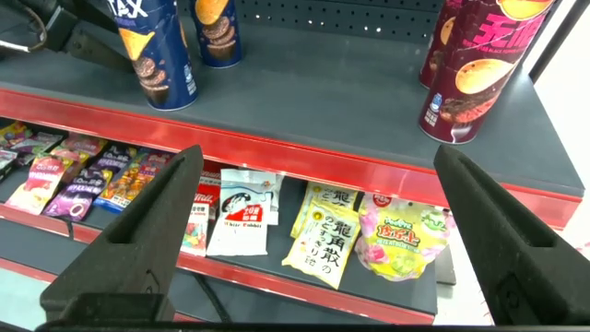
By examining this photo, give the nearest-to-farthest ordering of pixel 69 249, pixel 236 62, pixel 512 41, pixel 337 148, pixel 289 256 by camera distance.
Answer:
pixel 512 41 → pixel 337 148 → pixel 236 62 → pixel 289 256 → pixel 69 249

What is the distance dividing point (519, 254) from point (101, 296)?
0.10 metres

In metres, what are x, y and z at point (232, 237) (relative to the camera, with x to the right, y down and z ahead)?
(-0.137, 0.162, 0.693)

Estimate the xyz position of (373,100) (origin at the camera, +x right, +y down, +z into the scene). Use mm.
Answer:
(107, -88, 400)

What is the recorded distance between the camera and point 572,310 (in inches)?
2.56

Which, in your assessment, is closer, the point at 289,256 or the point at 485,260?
the point at 485,260

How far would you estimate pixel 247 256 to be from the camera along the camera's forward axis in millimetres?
681

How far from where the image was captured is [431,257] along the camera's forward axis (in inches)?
22.92

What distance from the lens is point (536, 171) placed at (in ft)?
1.03

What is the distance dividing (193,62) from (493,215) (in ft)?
1.52

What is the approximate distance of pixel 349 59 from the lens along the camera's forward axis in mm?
478

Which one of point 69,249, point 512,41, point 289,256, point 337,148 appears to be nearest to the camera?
point 512,41

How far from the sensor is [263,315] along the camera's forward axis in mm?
971

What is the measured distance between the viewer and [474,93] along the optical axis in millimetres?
296

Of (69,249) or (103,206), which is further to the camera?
(69,249)

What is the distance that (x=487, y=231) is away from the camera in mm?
92

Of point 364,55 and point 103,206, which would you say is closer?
point 364,55

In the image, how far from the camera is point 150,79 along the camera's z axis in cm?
33.8

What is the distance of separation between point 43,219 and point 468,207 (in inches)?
37.78

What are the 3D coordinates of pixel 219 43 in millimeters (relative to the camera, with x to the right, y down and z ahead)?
(-102, -173, 425)

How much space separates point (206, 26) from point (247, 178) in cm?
42.0

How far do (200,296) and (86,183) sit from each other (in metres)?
0.50

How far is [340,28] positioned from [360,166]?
1.041 ft
